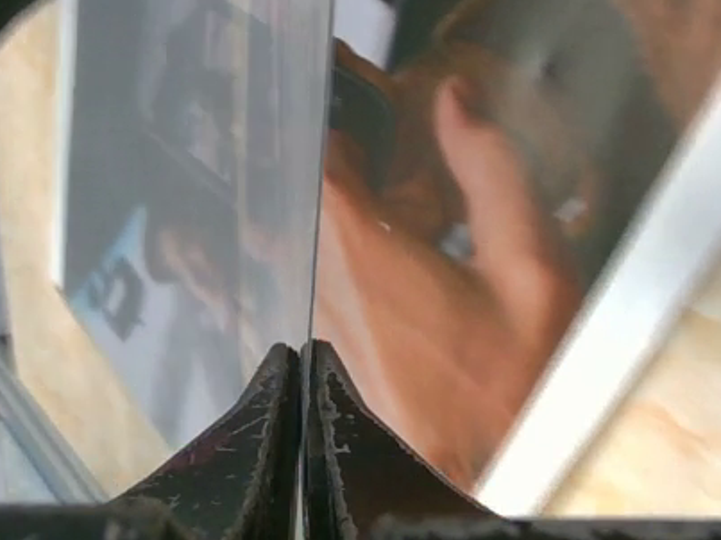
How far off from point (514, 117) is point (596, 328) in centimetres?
5.3

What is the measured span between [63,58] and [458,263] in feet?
0.823

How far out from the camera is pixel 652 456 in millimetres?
185

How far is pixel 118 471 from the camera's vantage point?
1.536 feet

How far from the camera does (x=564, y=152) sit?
0.581 feet

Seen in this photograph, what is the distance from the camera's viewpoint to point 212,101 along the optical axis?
0.278 m

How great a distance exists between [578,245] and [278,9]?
12.0 centimetres

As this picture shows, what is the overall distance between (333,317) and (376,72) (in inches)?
3.33

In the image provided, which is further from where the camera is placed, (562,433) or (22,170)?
(22,170)

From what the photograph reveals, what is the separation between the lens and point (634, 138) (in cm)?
16.4

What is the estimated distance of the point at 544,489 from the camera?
21.0 centimetres

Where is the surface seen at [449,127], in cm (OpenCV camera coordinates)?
(2.3, -3.7, 20.0)

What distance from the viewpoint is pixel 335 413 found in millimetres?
104

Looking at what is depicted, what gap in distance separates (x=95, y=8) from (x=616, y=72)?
0.803 feet

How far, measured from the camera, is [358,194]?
233 millimetres

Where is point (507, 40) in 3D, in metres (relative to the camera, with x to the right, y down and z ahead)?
(0.034, -0.053, 0.180)

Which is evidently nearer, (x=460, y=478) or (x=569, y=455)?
(x=569, y=455)

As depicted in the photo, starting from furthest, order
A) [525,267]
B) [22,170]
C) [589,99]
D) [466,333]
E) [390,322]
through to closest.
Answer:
[22,170] > [390,322] > [466,333] > [525,267] > [589,99]

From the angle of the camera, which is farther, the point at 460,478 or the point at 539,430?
the point at 460,478

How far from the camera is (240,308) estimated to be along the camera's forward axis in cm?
30.1

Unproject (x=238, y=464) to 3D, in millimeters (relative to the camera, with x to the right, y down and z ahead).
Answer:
(-14, 22, 87)

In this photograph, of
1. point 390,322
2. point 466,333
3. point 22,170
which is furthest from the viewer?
point 22,170

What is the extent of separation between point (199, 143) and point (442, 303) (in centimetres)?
12.6
